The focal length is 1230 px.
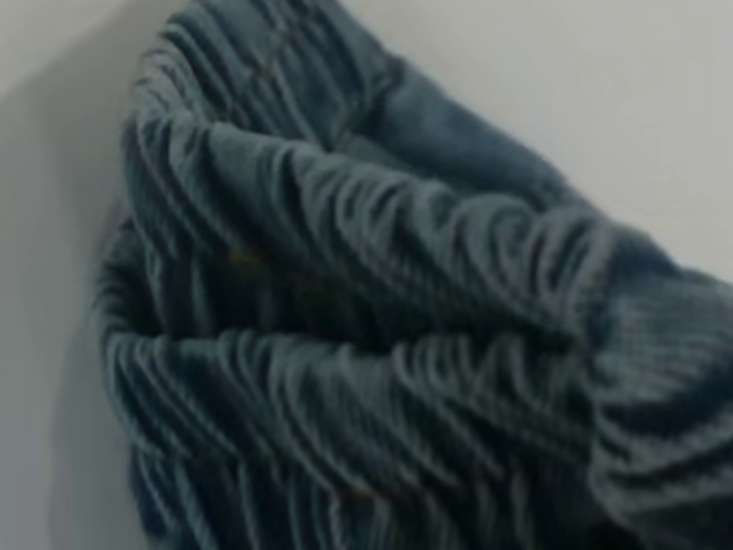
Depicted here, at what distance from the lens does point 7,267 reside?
0.774 feet

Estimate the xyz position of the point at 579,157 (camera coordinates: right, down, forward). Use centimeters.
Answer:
(5.7, -3.1, 33.7)

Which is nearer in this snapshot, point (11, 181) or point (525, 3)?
point (11, 181)

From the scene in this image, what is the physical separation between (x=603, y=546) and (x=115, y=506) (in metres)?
0.139

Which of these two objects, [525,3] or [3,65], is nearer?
[3,65]

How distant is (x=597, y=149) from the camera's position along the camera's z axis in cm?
34.1

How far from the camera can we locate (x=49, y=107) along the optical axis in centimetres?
24.6

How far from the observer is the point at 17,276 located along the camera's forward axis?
0.237m

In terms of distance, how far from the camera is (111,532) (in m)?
0.239

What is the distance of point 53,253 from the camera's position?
24.2 centimetres

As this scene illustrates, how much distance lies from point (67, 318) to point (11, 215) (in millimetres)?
23

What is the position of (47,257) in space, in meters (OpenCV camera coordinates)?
(-0.063, -0.003, 0.241)

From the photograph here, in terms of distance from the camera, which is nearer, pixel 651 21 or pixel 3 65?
pixel 3 65

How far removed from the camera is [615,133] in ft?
1.137

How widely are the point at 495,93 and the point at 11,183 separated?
134 mm

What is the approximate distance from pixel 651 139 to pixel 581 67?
3.1 cm

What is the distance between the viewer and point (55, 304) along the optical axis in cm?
24.0
